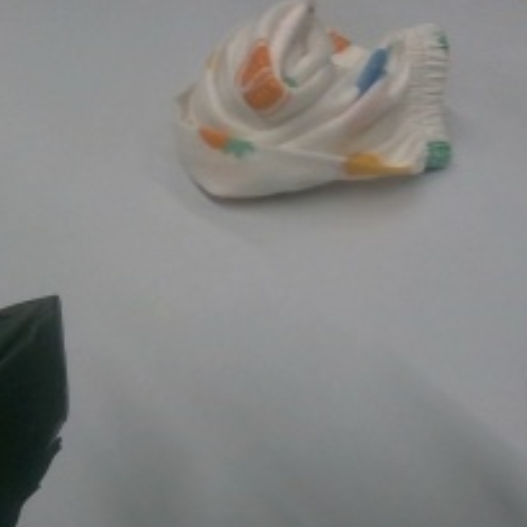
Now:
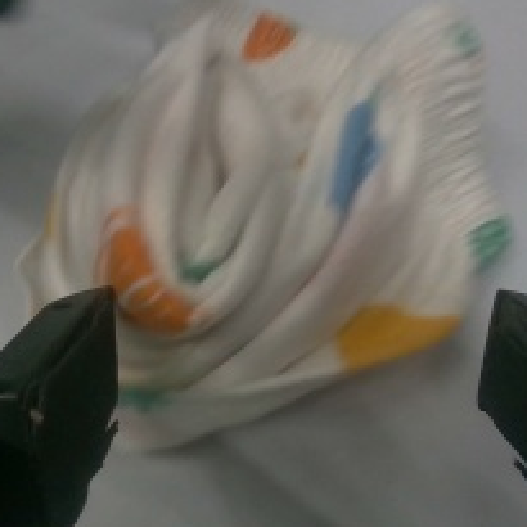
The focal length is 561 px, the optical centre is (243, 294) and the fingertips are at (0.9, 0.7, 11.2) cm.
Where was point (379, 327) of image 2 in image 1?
[367, 164]
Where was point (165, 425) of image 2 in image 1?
[245, 168]
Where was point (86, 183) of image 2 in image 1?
[242, 34]
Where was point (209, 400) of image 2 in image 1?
[274, 158]
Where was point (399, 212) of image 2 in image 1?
[391, 104]
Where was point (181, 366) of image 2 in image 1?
[264, 134]
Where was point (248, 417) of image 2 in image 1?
[290, 181]
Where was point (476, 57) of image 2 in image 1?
[448, 50]
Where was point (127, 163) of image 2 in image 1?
[266, 26]
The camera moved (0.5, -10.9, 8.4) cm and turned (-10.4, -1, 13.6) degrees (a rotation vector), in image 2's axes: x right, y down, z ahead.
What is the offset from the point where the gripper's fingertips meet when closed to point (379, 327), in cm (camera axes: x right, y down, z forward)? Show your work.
In image 1: (367, 164)
Lens distortion: small
With the camera's turn undone = (367, 164) rotated by (10.4, 1, -13.6) degrees = (337, 22)
Parallax in y = 22 - 327 = -305 px
Pixels from centre = 22 - 294 = -272 px
Depth = (focal length * move down - pixels from centre * move ahead) / parallax = (561 * (-10.9) - (-272) * 8.4) / (-305) = (-6114.9 - (-2284.8)) / (-305) = -3830.1 / (-305) = 12.6 cm
Right of the camera = (x - centre x) * depth / focal length = (379 - 243) * 12.6 / 561 = 3.1 cm
Down from the camera = (y - centre y) * depth / focal length = (327 - 294) * 12.6 / 561 = 0.7 cm
Offset = (right, down, depth) - fingertips = (3.1, 0.7, 12.6) - (0.9, 0.7, 11.2) = (2.2, 0.0, 1.4) cm
Between the fingers? maybe
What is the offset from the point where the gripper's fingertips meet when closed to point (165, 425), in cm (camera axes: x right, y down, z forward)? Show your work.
In image 1: (245, 168)
Lens distortion: small
With the camera's turn undone = (245, 168) rotated by (10.4, 1, -13.6) degrees = (211, 58)
Parallax in y = 58 - 425 = -367 px
Pixels from centre = 58 - 294 = -236 px
Depth = (focal length * move down - pixels from centre * move ahead) / parallax = (561 * (-10.9) - (-236) * 8.4) / (-367) = (-6114.9 - (-1982.4)) / (-367) = -4132.5 / (-367) = 11.3 cm
Right of the camera = (x - centre x) * depth / focal length = (165 - 243) * 11.3 / 561 = -1.6 cm
Down from the camera = (y - centre y) * depth / focal length = (425 - 294) * 11.3 / 561 = 2.6 cm
Offset = (right, down, depth) - fingertips = (-1.6, 2.6, 11.3) - (0.9, 0.7, 11.2) = (-2.5, 1.9, 0.1) cm
Between the fingers? no
